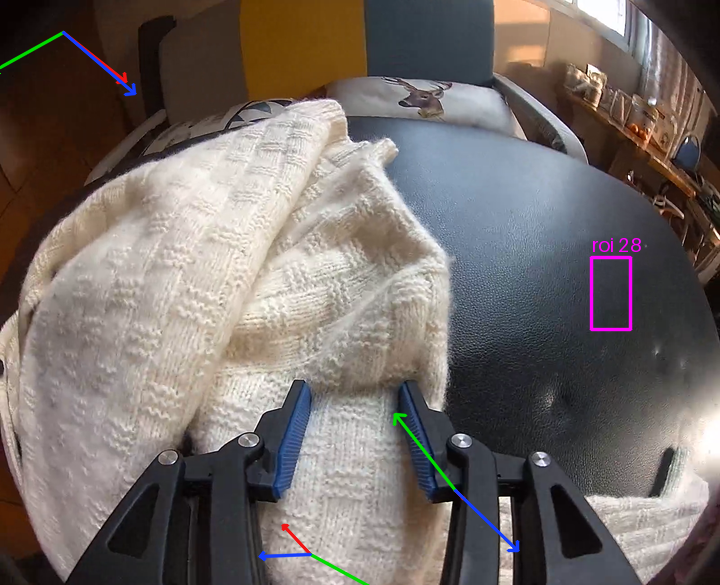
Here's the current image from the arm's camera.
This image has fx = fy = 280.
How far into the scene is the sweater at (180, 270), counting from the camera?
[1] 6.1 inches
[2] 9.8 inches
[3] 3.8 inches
3

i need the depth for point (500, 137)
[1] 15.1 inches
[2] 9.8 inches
2

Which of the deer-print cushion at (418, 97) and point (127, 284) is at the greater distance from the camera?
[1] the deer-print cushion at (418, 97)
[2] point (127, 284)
1

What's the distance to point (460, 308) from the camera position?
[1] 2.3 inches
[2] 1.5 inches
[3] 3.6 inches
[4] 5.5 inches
4

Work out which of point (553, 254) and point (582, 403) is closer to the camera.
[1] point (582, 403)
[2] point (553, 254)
1

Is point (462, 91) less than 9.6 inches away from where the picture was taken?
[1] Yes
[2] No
2

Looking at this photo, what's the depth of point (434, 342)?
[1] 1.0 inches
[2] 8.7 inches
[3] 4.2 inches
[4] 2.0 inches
3

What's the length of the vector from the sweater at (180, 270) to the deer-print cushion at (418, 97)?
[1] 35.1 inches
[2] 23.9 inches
2

